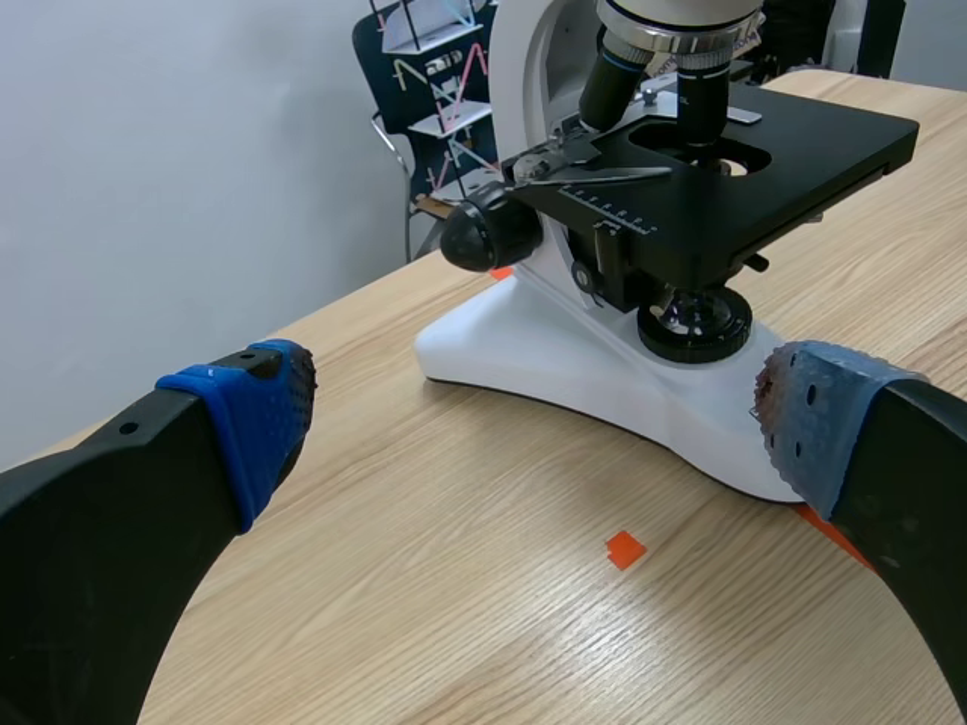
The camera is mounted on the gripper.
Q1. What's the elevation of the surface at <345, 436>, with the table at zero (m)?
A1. 0.000

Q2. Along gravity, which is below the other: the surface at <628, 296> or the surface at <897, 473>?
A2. surface at <628, 296>

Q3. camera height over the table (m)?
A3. 0.319

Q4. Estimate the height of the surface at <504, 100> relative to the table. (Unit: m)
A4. 0.202

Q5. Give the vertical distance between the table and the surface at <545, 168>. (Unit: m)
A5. 0.191

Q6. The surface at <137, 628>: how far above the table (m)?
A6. 0.255

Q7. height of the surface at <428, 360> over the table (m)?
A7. 0.034

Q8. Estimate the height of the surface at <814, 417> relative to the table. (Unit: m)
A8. 0.237

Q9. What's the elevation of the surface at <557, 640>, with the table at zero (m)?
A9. 0.000

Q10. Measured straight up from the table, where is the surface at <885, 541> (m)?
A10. 0.230

